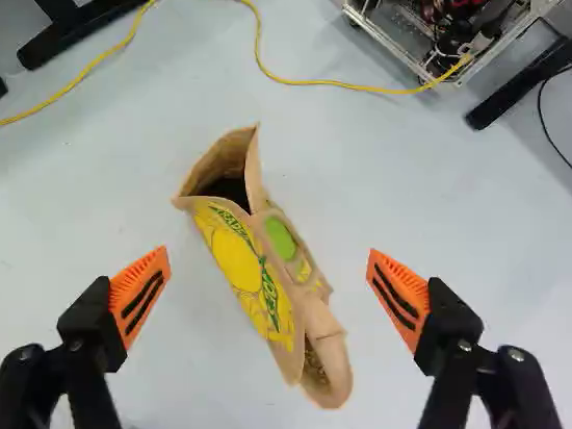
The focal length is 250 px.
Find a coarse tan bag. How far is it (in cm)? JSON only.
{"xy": [280, 285], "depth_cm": 43.8}
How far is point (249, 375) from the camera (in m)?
0.63
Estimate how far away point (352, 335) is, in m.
0.66
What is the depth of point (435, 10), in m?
0.72
